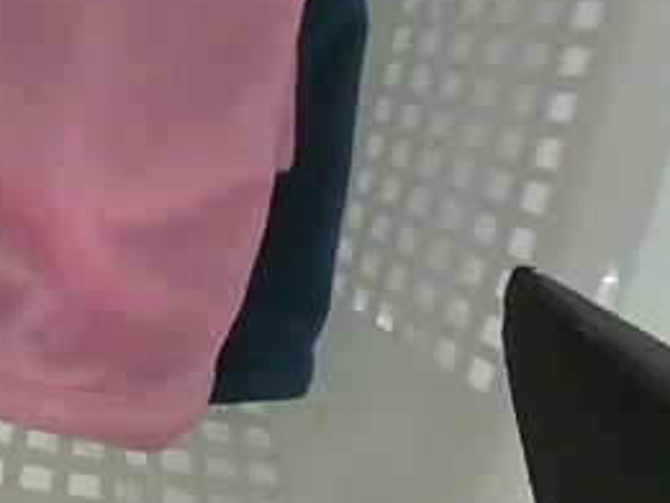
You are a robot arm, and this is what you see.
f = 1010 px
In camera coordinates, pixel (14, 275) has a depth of 8.9 inches.
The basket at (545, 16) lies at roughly 9.0 inches from the camera.
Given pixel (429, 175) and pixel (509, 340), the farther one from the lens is pixel (429, 175).
